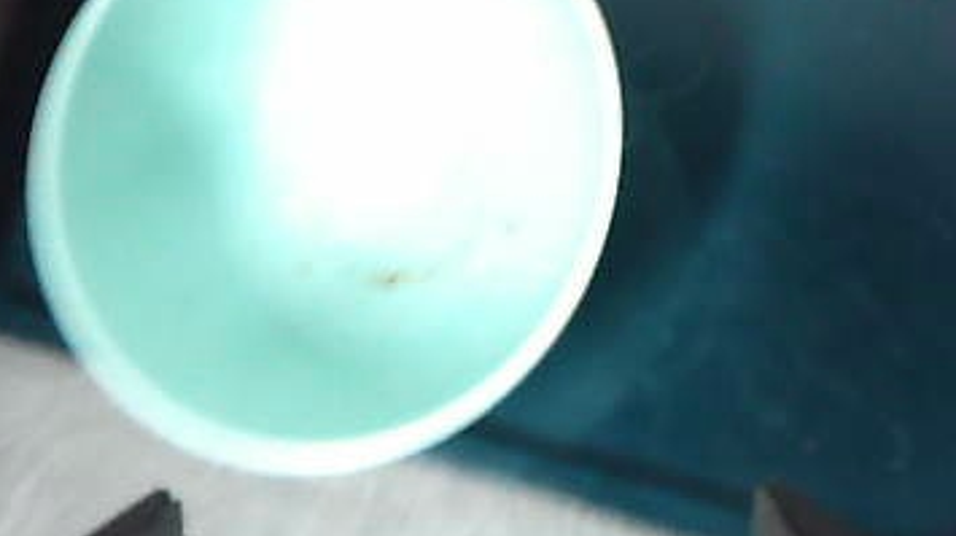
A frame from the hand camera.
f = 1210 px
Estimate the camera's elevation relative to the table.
approx. 27.0 centimeters
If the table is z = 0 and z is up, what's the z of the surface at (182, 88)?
approx. 3.3 centimeters
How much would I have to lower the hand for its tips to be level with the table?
approx. 14.7 centimeters
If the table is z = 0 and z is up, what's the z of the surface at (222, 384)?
approx. 4.5 centimeters
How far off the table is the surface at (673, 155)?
approx. 0.0 centimeters
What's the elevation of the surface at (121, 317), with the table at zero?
approx. 5.0 centimeters
